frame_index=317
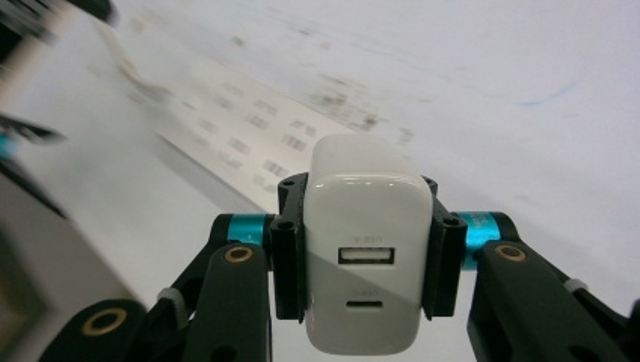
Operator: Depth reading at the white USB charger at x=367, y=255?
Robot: 8.0 cm
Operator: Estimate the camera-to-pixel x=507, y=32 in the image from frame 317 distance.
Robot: 26.3 cm
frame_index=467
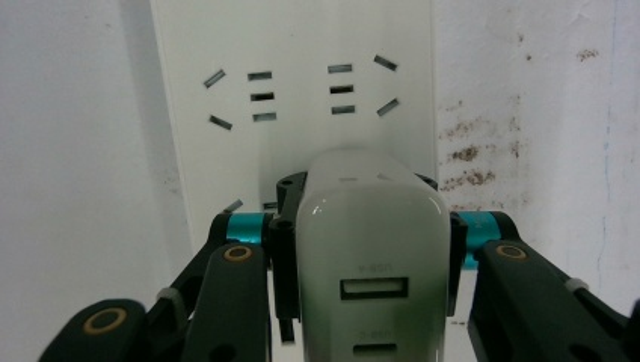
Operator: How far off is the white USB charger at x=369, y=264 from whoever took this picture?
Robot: 6.1 cm
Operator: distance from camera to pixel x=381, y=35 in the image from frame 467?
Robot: 10.1 cm
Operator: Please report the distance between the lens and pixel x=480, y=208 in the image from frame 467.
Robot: 14.1 cm
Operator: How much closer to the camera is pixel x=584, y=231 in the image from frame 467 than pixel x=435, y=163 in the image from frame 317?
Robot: 10.4 cm
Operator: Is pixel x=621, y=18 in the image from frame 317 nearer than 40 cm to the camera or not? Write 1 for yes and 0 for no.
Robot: 1
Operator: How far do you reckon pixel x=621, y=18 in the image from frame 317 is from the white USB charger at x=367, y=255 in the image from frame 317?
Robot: 29.8 cm
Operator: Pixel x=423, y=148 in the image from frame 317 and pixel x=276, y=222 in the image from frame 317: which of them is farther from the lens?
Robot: Pixel x=423, y=148 in the image from frame 317
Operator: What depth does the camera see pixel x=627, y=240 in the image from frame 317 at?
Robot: 20.0 cm
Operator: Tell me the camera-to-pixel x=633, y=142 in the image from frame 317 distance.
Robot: 21.5 cm
